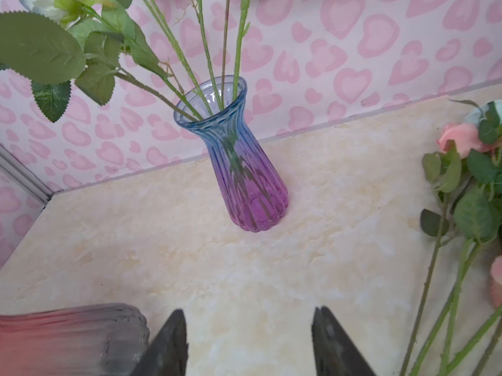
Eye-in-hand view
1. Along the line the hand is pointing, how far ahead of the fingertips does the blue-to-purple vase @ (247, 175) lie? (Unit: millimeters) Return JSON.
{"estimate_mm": 284}
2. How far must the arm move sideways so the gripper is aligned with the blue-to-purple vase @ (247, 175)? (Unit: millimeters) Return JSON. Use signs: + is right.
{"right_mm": 3}
